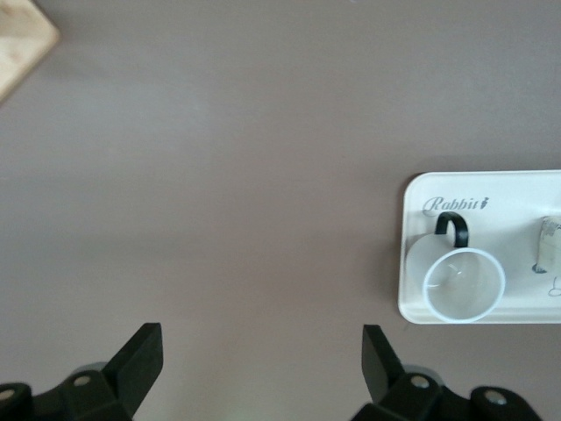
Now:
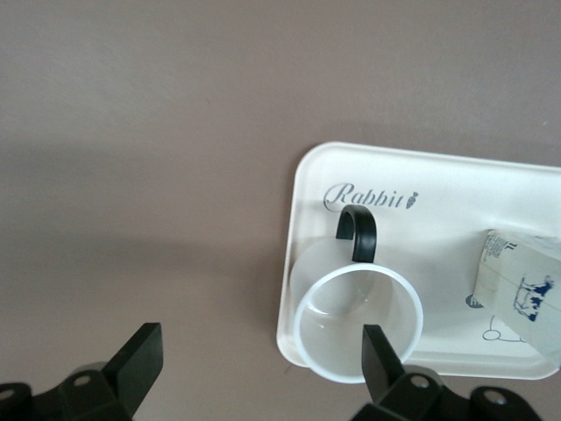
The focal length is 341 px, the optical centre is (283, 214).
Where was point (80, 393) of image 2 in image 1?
on the gripper
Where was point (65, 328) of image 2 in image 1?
[258, 310]
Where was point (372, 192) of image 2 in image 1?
[456, 201]
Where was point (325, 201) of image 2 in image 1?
[424, 210]
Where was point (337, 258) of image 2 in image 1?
[441, 247]
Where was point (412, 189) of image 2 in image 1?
[484, 196]
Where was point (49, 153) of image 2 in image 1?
[247, 201]
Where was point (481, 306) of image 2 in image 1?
[545, 271]
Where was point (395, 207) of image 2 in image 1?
[473, 209]
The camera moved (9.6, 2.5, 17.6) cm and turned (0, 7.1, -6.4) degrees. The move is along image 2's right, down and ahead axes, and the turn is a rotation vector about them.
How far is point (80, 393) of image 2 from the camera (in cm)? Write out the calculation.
Match in image 1: it moves with the camera, so can't triangulate
Depth ≈ 9.8 cm
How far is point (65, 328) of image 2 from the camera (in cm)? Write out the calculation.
Match in image 1: (258, 310)
Lens distortion: small
With the camera's turn undone = (258, 310) rotated by (0, -7.1, 6.4) degrees = (204, 306)
Shift in x = 204 - 65 = 139 px
Pixels from centre = 204 - 283 = -79 px
Depth = (focal length · move right - pixels from centre · move ahead) / shift = (341 · 9.6 - (-79) · 17.6) / 139 = (3273.6 - (-1390.4)) / 139 = 4664 / 139 = 33.6 cm
